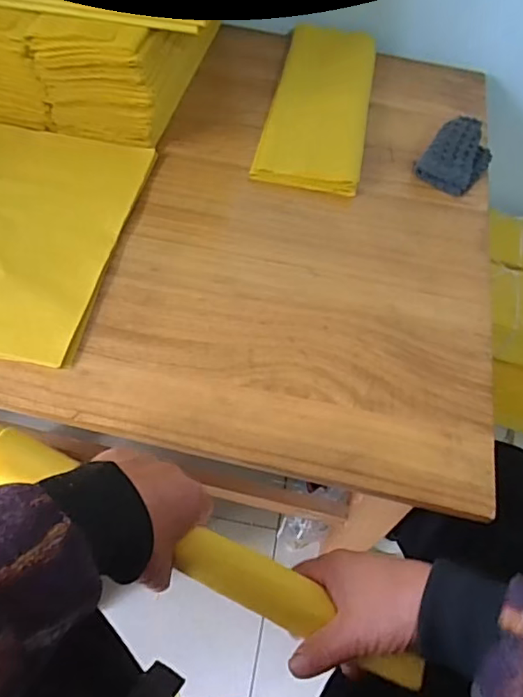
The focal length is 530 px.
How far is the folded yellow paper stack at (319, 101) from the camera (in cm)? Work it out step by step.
Endpoints: (330, 28), (302, 189)
Real size ≈ 21.1 cm
Size in pixels = sqrt((330 - 302)^2 + (189 - 28)^2) = 163 px
Distance = focal length * real size / size in pixels = 530 * 21.1 / 163 = 68.6 cm
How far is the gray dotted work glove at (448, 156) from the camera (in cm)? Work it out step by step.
Endpoints: (480, 121), (433, 187)
Real size ≈ 9.9 cm
Size in pixels = sqrt((480 - 433)^2 + (187 - 121)^2) = 81 px
Distance = focal length * real size / size in pixels = 530 * 9.9 / 81 = 64.8 cm
